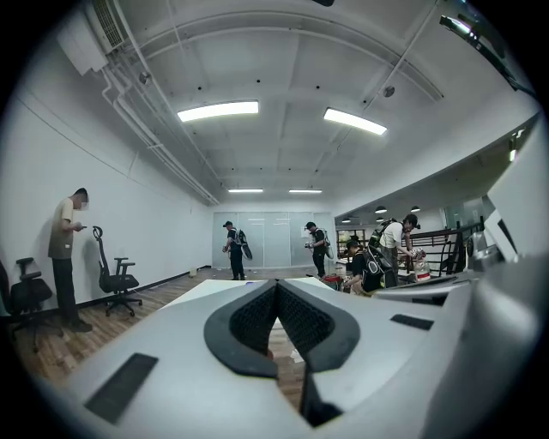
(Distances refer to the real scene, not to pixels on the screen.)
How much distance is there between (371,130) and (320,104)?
1.179m

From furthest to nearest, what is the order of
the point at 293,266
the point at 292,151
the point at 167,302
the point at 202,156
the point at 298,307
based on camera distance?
the point at 293,266, the point at 292,151, the point at 202,156, the point at 167,302, the point at 298,307

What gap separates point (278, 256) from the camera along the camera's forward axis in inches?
194.43

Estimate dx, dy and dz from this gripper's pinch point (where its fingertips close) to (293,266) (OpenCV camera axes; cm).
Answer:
(75.9, 185.4, 478.3)

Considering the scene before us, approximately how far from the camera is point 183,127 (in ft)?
5.469

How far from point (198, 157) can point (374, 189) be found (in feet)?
16.961

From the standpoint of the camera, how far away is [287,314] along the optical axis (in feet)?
0.283

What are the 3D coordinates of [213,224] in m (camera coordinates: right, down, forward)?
(-2.500, 0.254, 4.997)

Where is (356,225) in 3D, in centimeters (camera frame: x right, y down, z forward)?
(396.5, 34.2, 564.3)

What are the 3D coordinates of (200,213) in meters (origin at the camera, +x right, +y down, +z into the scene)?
(-2.739, -0.152, 4.409)

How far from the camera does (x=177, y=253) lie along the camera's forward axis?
9.869ft

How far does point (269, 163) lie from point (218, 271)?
4.108 meters

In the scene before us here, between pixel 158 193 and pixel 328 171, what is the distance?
5.276 m

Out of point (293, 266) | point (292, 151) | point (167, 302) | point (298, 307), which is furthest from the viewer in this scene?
point (293, 266)

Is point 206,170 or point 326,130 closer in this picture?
point 326,130

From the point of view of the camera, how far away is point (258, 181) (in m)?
5.059

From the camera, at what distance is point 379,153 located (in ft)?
8.982

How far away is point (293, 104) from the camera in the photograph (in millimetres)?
2109

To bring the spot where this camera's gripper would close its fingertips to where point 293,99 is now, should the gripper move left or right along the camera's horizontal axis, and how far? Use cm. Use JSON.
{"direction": "right", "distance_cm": 37.2}

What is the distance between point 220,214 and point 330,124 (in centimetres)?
485.3

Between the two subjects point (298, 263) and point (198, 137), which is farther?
point (298, 263)

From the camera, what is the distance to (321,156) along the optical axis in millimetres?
3737

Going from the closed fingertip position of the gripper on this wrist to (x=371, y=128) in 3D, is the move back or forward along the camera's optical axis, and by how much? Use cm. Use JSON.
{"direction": "forward", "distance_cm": 144.8}

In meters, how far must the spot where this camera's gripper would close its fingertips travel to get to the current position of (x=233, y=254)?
3.227

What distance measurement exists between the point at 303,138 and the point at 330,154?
1.126 m

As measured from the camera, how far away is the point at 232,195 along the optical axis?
5.328m

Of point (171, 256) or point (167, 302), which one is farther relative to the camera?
point (171, 256)
